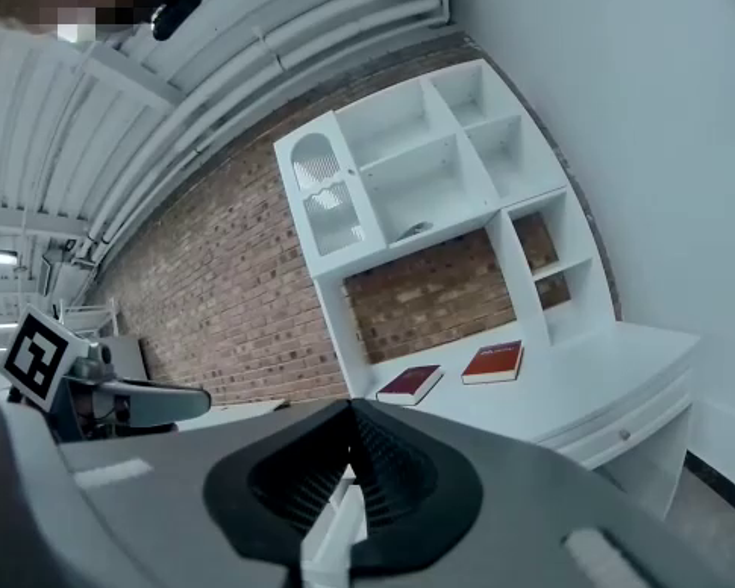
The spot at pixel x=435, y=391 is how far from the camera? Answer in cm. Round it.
71 cm.
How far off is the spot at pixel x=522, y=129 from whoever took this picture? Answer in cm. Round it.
67 cm.
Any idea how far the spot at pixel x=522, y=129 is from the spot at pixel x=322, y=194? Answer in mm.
823 mm.
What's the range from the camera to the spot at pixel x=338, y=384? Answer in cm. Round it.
114 cm.
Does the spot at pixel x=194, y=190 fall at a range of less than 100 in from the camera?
Yes.
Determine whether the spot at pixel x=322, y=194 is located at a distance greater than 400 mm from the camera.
Yes.
